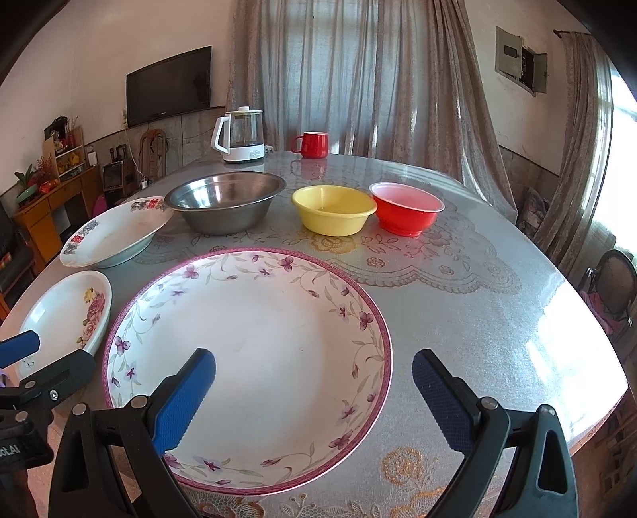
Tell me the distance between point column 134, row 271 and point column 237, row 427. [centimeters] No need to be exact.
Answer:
Straight line: 23 cm.
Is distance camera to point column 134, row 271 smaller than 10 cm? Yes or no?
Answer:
No
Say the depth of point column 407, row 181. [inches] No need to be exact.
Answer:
Point column 407, row 181 sits about 24 in away.
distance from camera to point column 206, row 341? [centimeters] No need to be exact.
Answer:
Roughly 17 cm.
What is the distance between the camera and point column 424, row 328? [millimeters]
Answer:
Looks like 201 mm.
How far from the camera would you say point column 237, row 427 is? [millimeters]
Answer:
That's 125 mm.
